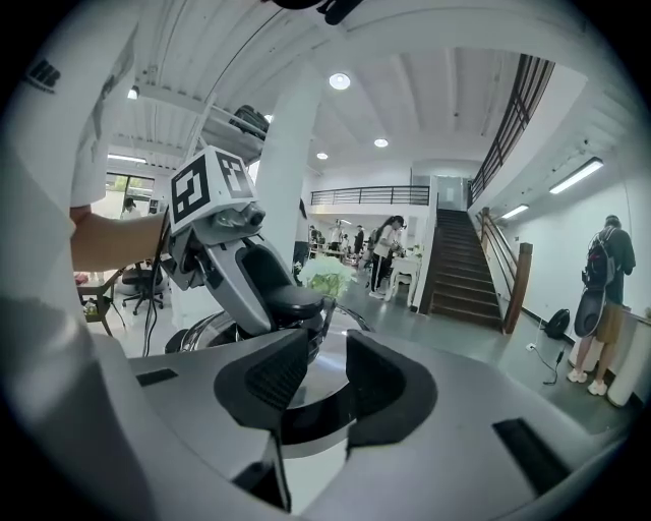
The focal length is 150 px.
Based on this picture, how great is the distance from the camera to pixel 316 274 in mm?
410

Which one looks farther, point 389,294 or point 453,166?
point 453,166

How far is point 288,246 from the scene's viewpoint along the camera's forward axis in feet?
3.40

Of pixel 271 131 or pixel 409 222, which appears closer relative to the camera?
pixel 271 131

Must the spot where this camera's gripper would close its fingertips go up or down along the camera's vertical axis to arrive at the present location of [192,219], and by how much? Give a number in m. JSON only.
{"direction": "up", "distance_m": 0.083}

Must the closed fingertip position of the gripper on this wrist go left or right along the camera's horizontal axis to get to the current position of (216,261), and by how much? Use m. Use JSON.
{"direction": "left", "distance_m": 0.090}

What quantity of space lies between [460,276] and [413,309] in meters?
1.27

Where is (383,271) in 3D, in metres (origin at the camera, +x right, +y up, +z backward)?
(1.078, -0.314, -2.841)

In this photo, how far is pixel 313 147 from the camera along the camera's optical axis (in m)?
6.69

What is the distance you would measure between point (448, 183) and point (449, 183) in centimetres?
4.6

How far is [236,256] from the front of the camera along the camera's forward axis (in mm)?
141

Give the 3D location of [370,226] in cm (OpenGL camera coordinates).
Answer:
(198.8, 131.4, -690.3)

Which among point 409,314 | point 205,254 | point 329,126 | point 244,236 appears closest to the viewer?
point 205,254

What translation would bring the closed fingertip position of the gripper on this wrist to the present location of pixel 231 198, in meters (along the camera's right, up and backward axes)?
(-0.083, 0.105, -0.019)

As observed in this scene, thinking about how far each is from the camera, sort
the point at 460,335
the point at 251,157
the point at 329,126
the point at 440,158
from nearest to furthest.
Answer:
the point at 251,157 → the point at 460,335 → the point at 440,158 → the point at 329,126

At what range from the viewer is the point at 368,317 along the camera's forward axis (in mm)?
1967

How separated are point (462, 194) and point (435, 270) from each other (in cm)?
579.3

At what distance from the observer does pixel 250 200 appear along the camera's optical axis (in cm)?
16.2

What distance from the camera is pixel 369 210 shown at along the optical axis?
6.70 meters

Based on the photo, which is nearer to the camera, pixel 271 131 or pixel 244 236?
pixel 244 236

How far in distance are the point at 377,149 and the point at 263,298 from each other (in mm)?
8150

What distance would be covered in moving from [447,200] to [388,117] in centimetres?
425.6

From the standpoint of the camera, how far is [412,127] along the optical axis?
15.704 feet

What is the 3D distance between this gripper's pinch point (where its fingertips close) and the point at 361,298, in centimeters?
270.2

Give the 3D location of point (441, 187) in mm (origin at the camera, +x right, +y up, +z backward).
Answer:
(5113, 3005, -5643)

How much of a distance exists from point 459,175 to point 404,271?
20.075 ft

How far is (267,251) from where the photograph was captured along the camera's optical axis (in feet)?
0.63
